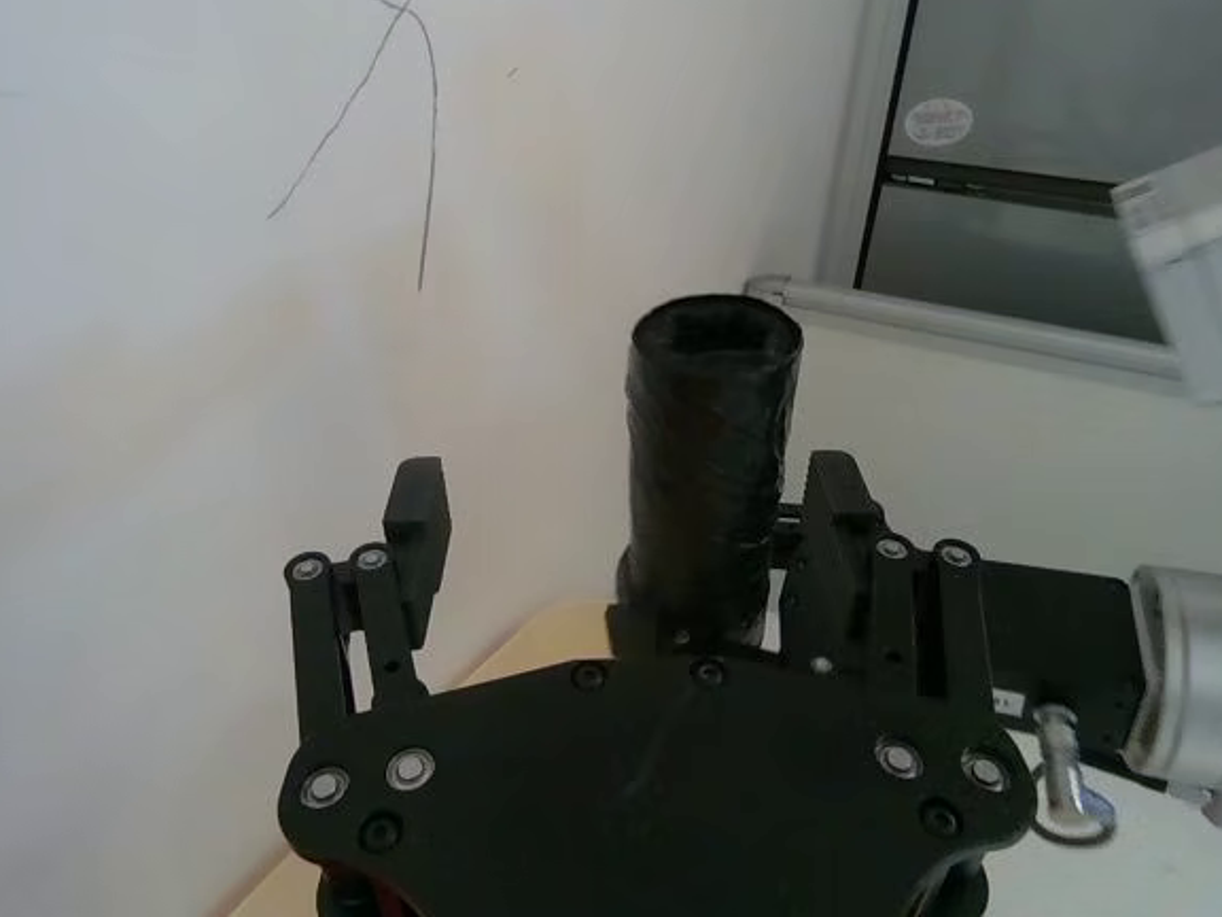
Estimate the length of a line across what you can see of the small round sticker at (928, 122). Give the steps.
Actual size ≈ 7.5 cm
Opposite edges: (904, 122), (972, 122)
Apparent size = 972 - 904 = 68 px
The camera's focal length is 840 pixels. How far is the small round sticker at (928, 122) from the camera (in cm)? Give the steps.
Depth = focal length · actual size / apparent size = 840 · 7.5 / 68 = 92.6 cm
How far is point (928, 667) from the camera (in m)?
0.142
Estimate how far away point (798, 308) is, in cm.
73.7
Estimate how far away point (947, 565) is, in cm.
15.3
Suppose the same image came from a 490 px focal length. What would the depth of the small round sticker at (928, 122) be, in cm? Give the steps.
Depth = focal length · actual size / apparent size = 490 · 7.5 / 68 = 54.0 cm
